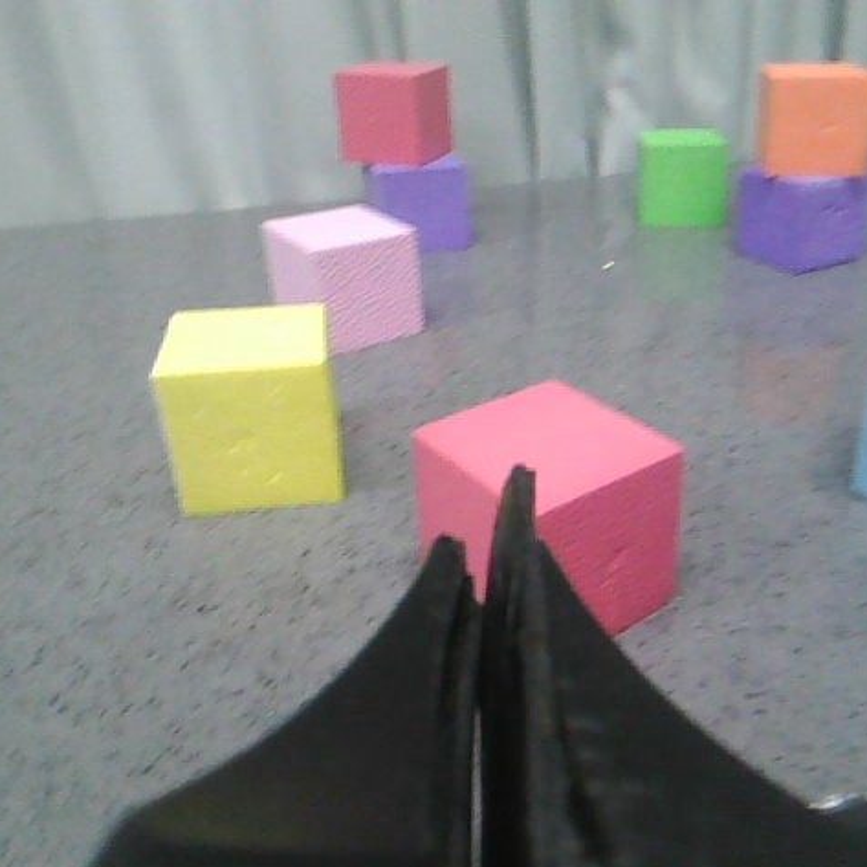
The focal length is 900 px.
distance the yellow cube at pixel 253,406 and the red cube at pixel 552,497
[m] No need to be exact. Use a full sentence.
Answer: The straight-line distance between the yellow cube at pixel 253,406 and the red cube at pixel 552,497 is 0.13 m.
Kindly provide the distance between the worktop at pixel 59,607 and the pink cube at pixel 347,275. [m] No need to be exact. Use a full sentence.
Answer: A string stretched from the worktop to the pink cube at pixel 347,275 would measure 0.22 m.
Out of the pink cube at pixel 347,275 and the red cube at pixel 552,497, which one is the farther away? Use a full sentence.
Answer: Ranking the pink cube at pixel 347,275 and the red cube at pixel 552,497 by depth, the farther comes out as the pink cube.
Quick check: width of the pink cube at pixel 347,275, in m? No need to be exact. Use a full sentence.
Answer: A gripper closing on the pink cube at pixel 347,275 needs an opening of about 0.09 m.
